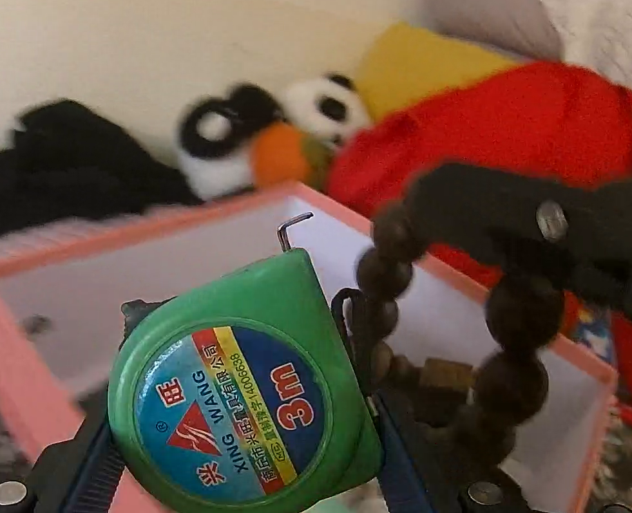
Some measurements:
As seen in the photo, which lies farther from the camera: the surface at <334, 122> or the surface at <270, 461>? Answer: The surface at <334, 122> lies farther out.
As seen in the photo, which lies farther from the camera: the surface at <67, 58> or the surface at <196, 376>? Answer: The surface at <67, 58> lies farther out.
As seen in the photo, which lies farther from the camera: the surface at <438, 502> or the surface at <501, 154>? Answer: The surface at <501, 154> lies farther out.
The surface at <252, 387> closer than 200 millimetres to the lens? Answer: yes
